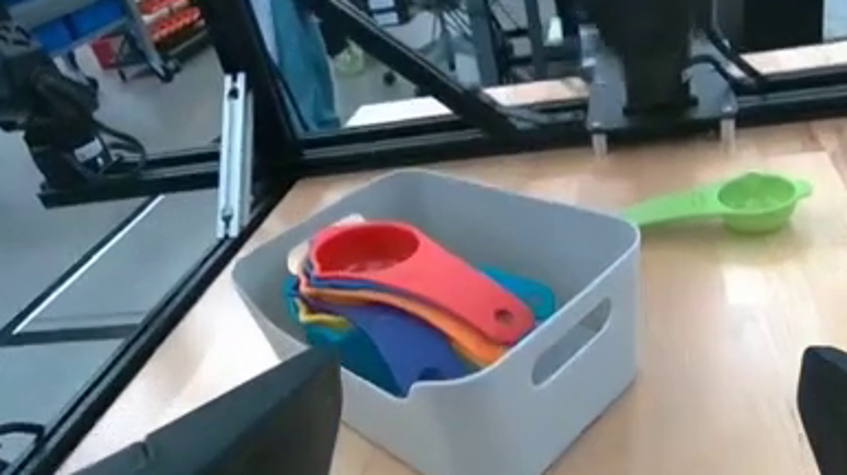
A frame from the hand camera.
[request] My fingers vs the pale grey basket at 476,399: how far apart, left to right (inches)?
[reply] Left by 1.0 inches
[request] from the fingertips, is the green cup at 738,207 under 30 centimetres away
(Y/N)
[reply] N
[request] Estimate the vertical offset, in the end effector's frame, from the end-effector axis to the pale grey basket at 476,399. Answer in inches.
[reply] Down by 3.7 inches
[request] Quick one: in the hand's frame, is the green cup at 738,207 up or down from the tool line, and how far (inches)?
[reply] Down by 3.0 inches
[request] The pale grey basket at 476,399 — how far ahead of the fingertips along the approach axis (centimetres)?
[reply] 14.8 centimetres
